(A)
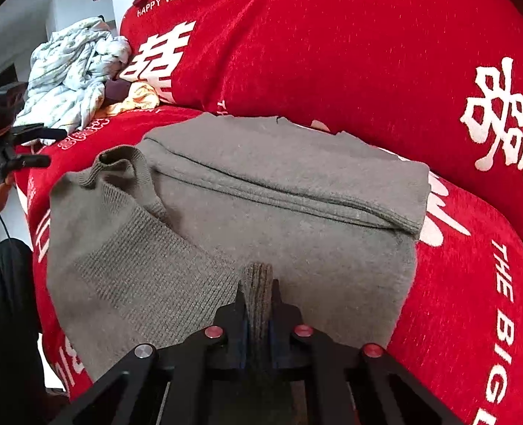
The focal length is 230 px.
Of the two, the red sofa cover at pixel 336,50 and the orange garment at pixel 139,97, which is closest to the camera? red sofa cover
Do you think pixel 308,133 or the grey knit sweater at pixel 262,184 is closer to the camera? grey knit sweater at pixel 262,184
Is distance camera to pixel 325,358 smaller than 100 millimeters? yes
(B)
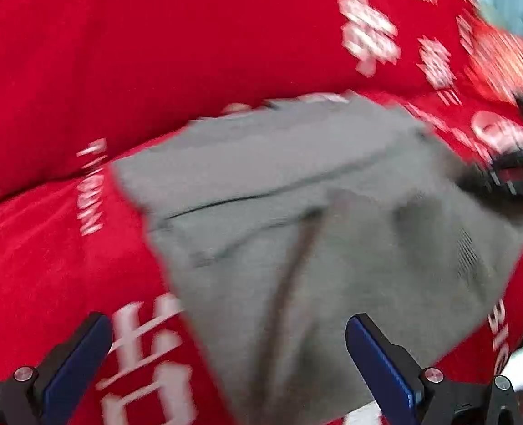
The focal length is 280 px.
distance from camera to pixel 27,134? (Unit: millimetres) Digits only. 277
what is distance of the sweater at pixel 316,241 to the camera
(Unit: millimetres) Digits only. 209
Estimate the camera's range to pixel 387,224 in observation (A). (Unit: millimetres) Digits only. 158
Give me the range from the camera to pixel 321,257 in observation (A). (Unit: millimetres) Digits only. 149
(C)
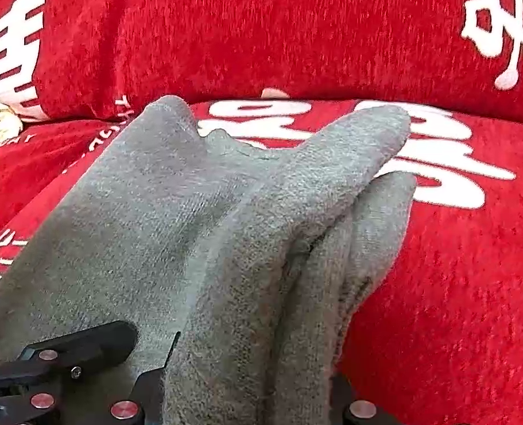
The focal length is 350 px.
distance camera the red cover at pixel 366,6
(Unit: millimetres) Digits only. 336
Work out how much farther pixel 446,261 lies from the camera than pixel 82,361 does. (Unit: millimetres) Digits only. 96
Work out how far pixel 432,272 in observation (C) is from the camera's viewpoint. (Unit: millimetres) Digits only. 199
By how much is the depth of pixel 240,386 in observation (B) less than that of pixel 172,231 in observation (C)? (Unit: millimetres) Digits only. 32
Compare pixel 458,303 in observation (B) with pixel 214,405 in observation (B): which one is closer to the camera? pixel 214,405 in observation (B)
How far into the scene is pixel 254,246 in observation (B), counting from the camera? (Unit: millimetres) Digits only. 207
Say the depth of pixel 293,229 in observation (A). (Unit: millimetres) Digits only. 170
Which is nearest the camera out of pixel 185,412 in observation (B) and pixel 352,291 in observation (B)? pixel 185,412 in observation (B)
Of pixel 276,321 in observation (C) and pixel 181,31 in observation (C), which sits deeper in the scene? pixel 181,31 in observation (C)
